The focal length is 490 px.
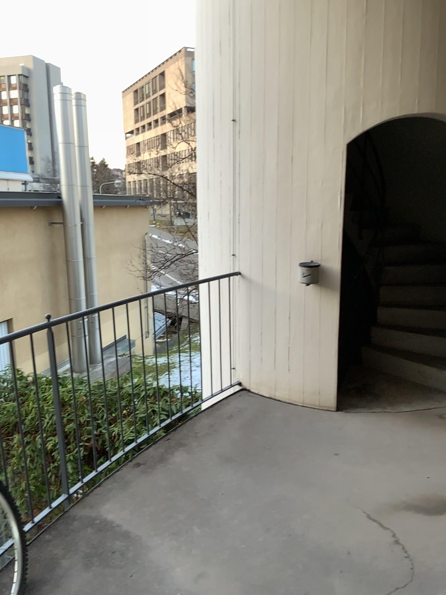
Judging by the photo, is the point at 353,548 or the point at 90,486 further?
the point at 90,486

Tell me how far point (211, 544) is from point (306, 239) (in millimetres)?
2191

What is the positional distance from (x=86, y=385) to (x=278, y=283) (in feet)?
5.65

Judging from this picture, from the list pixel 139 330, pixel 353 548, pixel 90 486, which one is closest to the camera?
pixel 353 548

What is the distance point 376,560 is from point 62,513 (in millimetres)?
1552

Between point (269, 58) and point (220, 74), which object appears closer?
point (269, 58)

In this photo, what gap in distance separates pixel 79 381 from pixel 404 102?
279cm

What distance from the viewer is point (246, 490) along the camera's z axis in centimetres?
276

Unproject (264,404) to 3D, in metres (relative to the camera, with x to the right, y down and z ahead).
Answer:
(0.34, 0.90, 3.93)

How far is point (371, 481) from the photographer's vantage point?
2846 millimetres

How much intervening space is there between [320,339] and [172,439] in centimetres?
133

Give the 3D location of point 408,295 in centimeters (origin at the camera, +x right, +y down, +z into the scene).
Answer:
(183, 4, 483)

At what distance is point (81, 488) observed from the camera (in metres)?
2.72

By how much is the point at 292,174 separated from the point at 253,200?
1.28 feet

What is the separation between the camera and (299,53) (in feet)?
11.4

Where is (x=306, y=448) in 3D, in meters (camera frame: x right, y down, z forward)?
(0.55, 1.03, 3.21)

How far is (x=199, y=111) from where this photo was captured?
4430 millimetres

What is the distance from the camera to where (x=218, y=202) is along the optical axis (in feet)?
13.6

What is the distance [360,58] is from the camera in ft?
11.0

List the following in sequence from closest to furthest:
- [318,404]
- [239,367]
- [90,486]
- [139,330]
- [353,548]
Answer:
[353,548], [90,486], [139,330], [318,404], [239,367]

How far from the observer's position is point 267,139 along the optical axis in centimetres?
371

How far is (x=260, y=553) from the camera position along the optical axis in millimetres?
2285

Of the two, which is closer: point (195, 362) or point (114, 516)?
point (114, 516)
